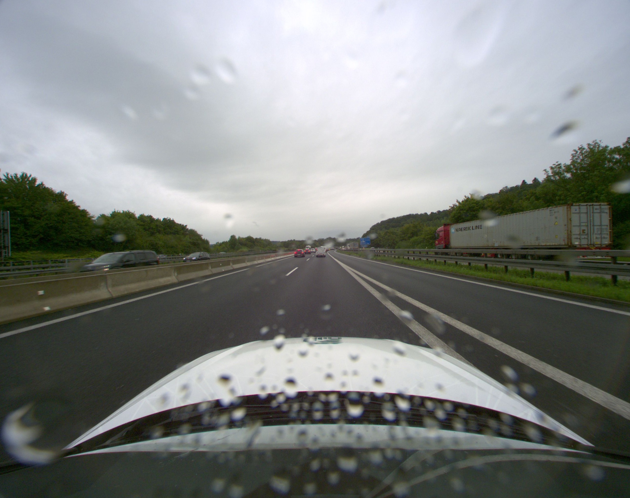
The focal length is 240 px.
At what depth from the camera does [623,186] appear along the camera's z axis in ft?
108

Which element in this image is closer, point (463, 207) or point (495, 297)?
point (495, 297)

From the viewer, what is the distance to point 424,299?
6.91 m

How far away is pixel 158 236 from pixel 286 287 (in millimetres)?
73020

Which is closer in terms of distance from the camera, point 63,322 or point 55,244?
point 63,322

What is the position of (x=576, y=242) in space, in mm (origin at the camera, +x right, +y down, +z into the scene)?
(14847, -286, 13593)

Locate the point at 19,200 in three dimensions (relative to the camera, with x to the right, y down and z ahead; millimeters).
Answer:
(-47776, -7481, 37574)

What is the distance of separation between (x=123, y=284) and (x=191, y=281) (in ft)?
10.9

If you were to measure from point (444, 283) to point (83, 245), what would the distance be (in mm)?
61042

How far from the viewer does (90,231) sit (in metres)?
47.9

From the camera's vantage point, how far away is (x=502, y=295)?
7.37 metres

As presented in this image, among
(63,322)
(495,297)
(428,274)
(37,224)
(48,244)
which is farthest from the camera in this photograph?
(48,244)

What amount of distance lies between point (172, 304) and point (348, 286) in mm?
6112

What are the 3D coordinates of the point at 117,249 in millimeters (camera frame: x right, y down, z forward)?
(-43680, 313, 50945)

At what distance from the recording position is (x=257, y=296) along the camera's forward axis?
24.9 feet

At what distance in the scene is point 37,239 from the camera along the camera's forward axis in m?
37.1

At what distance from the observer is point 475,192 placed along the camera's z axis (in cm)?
3994

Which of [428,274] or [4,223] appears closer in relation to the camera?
[428,274]

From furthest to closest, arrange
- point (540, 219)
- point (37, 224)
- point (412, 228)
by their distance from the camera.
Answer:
point (412, 228)
point (37, 224)
point (540, 219)

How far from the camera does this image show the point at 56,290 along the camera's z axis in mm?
6300

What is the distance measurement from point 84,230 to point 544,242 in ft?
215

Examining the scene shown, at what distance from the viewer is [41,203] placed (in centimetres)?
3900

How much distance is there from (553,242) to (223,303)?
19.4 meters
